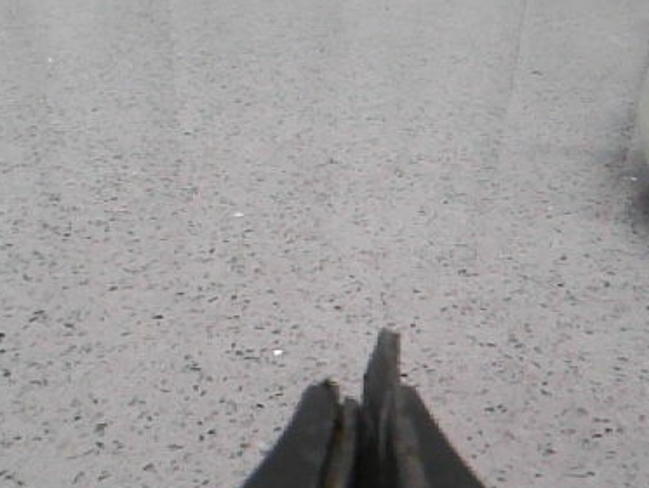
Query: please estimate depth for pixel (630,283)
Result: Approximately 11.4 inches
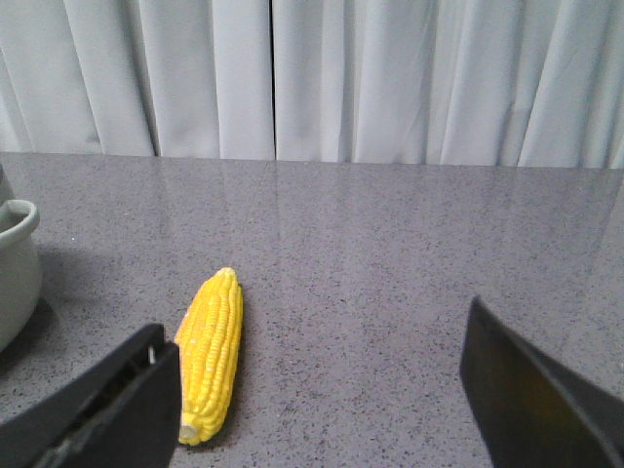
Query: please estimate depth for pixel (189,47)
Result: Approximately 28.1 inches
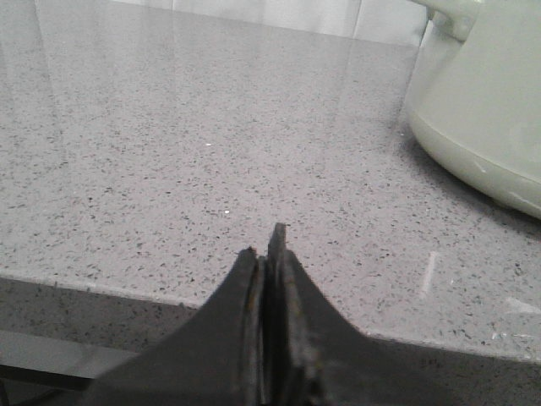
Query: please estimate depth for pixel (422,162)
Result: Approximately 12.9 inches
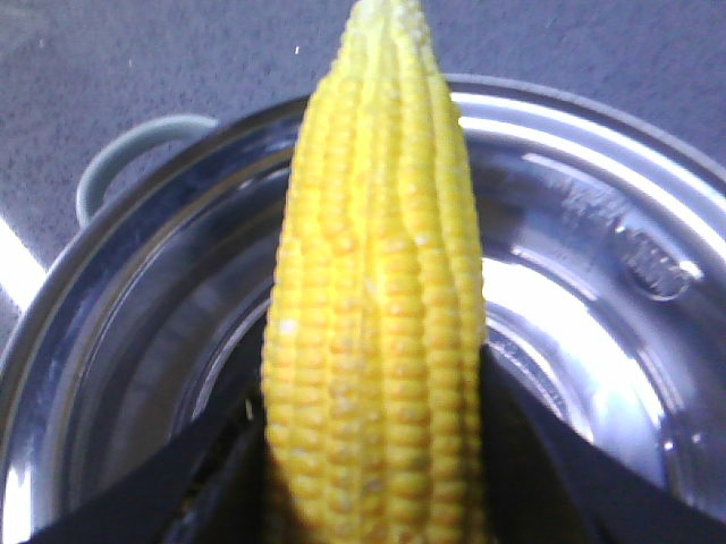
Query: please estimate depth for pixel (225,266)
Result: Approximately 8.1 inches
